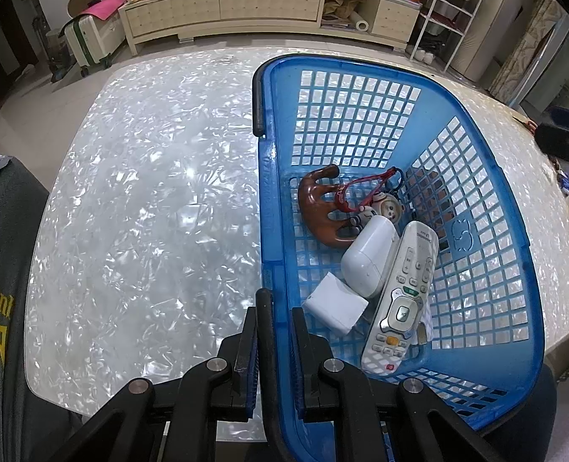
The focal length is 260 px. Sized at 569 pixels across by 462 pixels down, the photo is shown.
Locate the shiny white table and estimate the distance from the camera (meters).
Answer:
[146,223], 0.254 meters

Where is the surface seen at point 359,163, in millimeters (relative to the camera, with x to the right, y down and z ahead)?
(87, -78, 282)

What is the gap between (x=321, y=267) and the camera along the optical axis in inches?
9.62

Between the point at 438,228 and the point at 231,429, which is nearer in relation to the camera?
the point at 231,429

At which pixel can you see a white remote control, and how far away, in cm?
[401, 297], 19.9 cm

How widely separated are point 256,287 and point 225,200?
10.0 centimetres

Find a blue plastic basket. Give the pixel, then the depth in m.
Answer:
(490, 223), 0.159 m

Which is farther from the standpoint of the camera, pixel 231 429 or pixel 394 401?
pixel 231 429

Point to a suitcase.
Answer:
(90,37)

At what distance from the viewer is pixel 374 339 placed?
0.19m

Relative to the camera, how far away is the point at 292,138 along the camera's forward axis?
0.24 meters

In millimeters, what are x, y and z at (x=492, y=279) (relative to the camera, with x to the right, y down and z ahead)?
(169, 36, 157)

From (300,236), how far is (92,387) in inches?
11.03

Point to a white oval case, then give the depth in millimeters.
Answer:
[367,260], 205 millimeters

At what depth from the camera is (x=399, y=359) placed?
19.0cm

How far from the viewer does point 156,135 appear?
306 mm

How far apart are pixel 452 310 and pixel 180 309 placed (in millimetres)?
258

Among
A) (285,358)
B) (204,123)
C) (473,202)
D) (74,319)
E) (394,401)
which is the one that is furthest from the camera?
(204,123)

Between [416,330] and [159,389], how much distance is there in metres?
0.23

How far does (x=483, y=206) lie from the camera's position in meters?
0.17

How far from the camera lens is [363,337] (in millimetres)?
215

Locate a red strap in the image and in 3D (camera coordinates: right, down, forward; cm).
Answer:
[340, 201], at (5.5, -2.9, 24.7)

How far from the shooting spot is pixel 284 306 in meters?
0.10
